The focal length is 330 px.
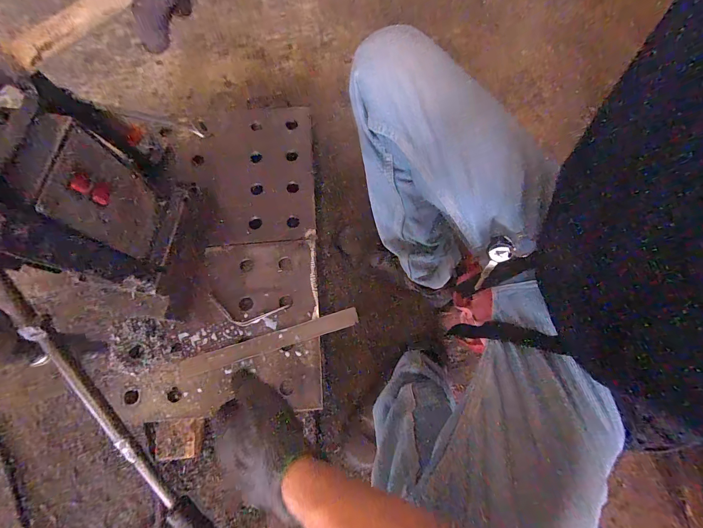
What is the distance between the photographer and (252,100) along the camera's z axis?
1.772 feet

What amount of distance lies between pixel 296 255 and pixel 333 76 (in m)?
0.318

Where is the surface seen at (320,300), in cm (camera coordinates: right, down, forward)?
(-5.8, 6.9, 61.6)

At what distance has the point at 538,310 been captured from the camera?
14.99 inches

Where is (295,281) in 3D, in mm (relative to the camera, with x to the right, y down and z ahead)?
(-105, 33, 624)

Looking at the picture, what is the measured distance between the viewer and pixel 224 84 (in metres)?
0.504

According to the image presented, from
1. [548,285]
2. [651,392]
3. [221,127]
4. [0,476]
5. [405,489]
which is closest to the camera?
[651,392]

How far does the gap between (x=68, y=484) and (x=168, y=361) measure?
0.319 meters

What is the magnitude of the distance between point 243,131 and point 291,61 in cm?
13.8

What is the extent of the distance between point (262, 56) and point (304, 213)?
26.4cm

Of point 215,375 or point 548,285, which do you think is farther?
point 215,375

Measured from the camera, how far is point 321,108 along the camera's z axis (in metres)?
0.587

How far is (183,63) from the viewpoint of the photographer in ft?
1.483

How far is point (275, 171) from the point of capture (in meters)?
0.624

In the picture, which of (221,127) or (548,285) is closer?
(548,285)

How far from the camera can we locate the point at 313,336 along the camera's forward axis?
1.943 ft

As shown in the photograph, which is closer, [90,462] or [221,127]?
[221,127]

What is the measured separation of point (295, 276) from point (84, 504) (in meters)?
0.567

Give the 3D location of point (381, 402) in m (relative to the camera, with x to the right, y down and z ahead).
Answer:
(0.045, 0.206, 0.492)

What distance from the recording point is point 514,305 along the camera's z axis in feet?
1.317

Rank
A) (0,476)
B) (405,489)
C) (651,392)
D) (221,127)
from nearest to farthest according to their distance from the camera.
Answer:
1. (651,392)
2. (405,489)
3. (221,127)
4. (0,476)

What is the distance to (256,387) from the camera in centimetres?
58.2

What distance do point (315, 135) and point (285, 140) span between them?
0.185 feet
